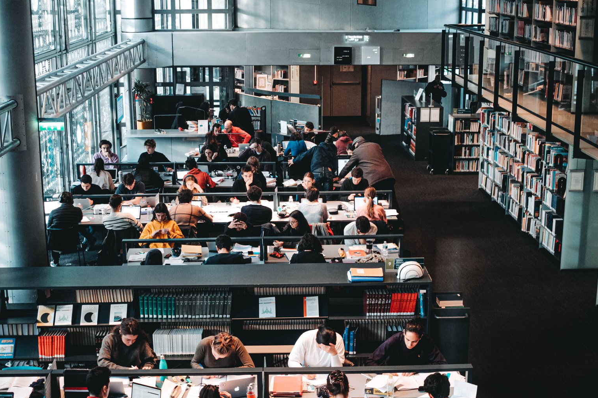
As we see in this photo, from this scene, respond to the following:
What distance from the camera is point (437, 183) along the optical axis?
15022mm

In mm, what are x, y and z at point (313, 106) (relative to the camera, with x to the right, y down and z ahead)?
(333, -2187, 17553)

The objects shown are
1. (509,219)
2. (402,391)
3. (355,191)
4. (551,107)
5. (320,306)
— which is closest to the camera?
(402,391)

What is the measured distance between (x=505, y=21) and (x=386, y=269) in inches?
344

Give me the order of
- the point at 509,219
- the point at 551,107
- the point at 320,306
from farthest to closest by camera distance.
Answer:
the point at 509,219 → the point at 551,107 → the point at 320,306

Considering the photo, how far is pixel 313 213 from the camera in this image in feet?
30.4

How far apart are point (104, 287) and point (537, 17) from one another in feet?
30.0

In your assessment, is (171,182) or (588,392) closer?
(588,392)

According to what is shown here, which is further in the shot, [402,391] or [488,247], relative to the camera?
[488,247]

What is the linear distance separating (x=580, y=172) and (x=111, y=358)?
669 centimetres

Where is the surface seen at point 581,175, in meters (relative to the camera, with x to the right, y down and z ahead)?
(3.75, -0.31, 9.89)

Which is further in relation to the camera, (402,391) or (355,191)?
(355,191)

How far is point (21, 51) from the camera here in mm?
7854

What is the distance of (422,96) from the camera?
16.7 m

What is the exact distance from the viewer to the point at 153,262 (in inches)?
304

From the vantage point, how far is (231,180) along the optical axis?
12.0 metres

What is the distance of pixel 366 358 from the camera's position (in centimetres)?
693

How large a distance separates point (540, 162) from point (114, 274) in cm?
698

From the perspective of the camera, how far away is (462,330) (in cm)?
685

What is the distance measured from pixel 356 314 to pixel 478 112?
902cm

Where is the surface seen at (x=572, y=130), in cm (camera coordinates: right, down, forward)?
(314, -79, 857)

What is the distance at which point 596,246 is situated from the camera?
1029 cm

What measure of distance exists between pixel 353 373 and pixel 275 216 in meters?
4.21
